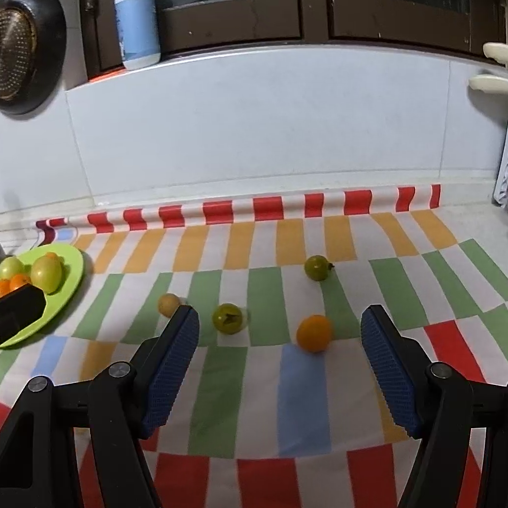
Right or left: which direction should I push the lime green plate at <71, 256> to close its gap with the photo's centre line? Return JSON.
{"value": "right"}
To tow the lime green plate at <71, 256> toward the nearer side edge of the picture, do you pull it left? Return JSON.
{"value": "yes"}
